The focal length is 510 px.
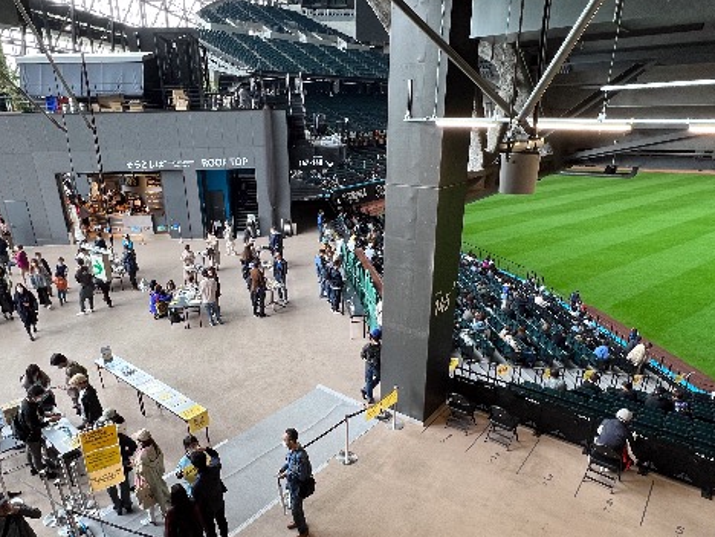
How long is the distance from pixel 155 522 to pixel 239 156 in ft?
56.9

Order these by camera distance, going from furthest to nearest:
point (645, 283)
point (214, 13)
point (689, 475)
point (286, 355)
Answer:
1. point (214, 13)
2. point (645, 283)
3. point (286, 355)
4. point (689, 475)

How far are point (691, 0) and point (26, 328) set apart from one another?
1377 centimetres

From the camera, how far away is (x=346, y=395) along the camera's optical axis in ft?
31.9

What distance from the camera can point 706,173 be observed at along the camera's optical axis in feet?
143

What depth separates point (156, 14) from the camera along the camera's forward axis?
50.8 m

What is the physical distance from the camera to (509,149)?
12.3ft

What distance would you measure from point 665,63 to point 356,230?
12.1 meters

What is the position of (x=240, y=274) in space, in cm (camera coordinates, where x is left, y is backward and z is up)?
(401, -1722, -29)

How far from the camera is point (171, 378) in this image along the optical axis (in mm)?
10198

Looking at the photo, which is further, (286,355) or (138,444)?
(286,355)

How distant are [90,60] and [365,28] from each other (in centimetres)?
1488

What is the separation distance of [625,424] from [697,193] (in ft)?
114

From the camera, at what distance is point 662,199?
34.4 metres

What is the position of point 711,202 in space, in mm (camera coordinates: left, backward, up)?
(-21389, -33042, 3738)

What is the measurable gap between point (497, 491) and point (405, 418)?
2.22m

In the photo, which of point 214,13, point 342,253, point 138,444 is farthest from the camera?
point 214,13

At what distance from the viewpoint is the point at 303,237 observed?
2251cm

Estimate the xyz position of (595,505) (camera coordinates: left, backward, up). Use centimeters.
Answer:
(-319, -682, -323)

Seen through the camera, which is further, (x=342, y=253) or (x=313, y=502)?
(x=342, y=253)

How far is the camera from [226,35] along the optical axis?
146 feet

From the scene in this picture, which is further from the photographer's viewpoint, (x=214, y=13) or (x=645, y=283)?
(x=214, y=13)

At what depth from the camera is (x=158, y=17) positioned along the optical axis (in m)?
50.8
